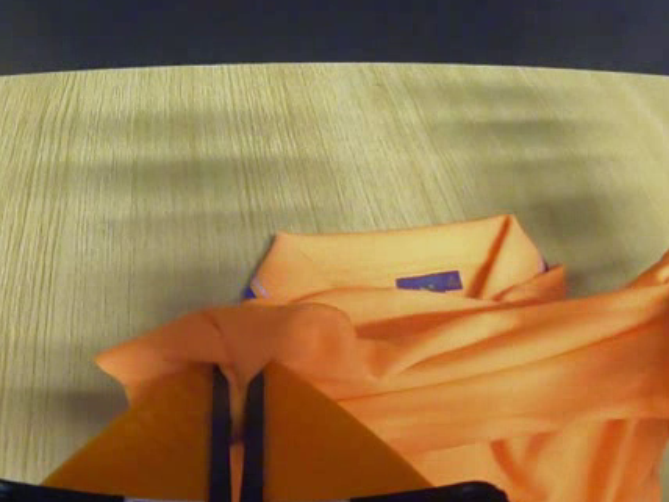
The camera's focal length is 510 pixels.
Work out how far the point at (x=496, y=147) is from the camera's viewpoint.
Around 459 millimeters
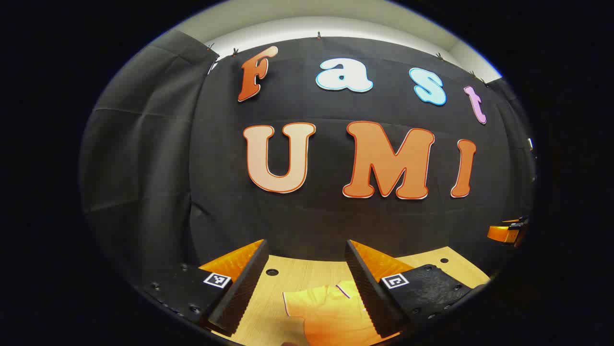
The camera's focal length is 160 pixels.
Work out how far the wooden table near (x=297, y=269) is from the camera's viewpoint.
Around 588 millimeters
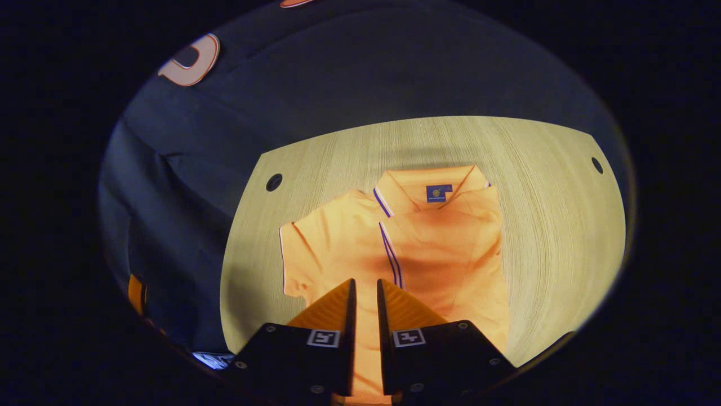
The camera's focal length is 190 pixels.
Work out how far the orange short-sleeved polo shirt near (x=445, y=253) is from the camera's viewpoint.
Around 222 millimeters
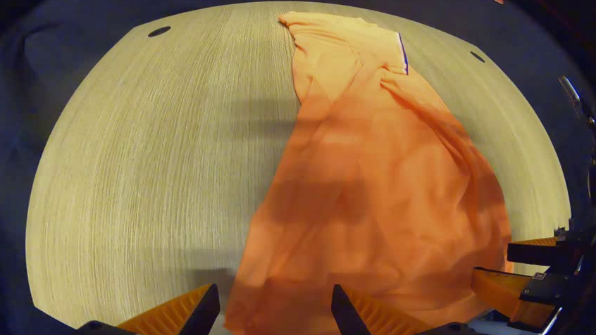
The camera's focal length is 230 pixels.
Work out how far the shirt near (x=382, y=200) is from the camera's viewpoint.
Around 200 millimeters
